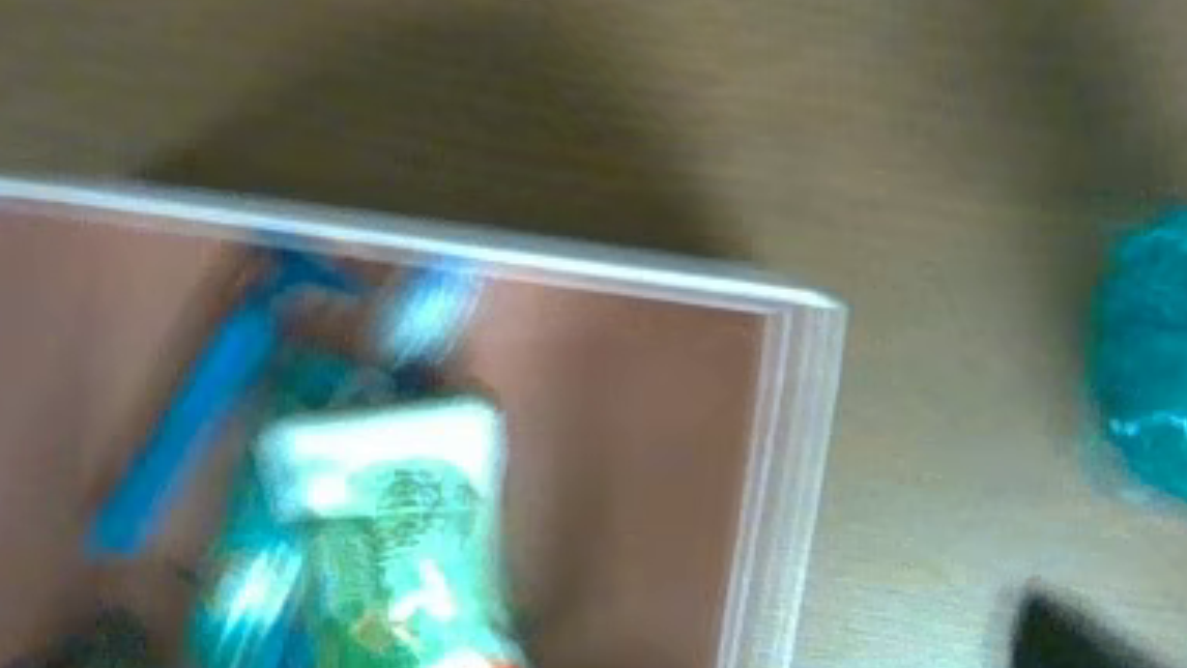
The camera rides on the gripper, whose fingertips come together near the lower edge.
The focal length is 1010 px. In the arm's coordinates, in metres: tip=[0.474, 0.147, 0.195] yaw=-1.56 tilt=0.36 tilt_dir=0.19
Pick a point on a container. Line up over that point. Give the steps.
Container: at (650, 358)
Spot straight below the gripper: (585, 361)
Error right in the image ≈ 0.020 m
Error up in the image ≈ 0.001 m
Image right, in the arm's axes = (cos(yaw), sin(yaw)) = (cos(-1.56), sin(-1.56)) = (0.011, -1.000)
Image up, in the arm's axes = (-sin(yaw), cos(yaw)) = (1.000, 0.011)
Move = error right * image right + error up * image up = 0.020 * (0.011, -1.000) + 0.001 * (1.000, 0.011) = (0.001, -0.020) m
Goal = tip + move = (0.474, 0.147) + (0.001, -0.020) = (0.475, 0.127) m
Length of the move = sqrt(0.001^2 + (-0.020)^2) = 0.02002 m
Lined up already (within 0.02 m)? 0.02002 >= 0.02, so no
